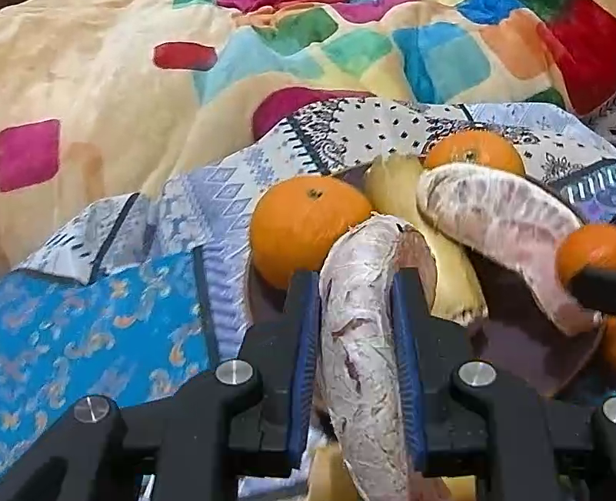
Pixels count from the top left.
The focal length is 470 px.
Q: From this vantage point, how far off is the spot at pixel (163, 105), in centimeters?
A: Roughly 47.9 cm from the viewpoint.
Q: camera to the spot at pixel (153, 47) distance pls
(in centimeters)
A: 55.3 cm, roughly.
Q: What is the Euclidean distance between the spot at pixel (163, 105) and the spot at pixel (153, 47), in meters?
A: Straight line: 0.137 m.
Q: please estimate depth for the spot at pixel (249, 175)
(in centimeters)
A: About 41.9 cm from the camera.
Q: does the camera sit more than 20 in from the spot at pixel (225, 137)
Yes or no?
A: no
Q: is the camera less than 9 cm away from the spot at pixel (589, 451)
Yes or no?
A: yes
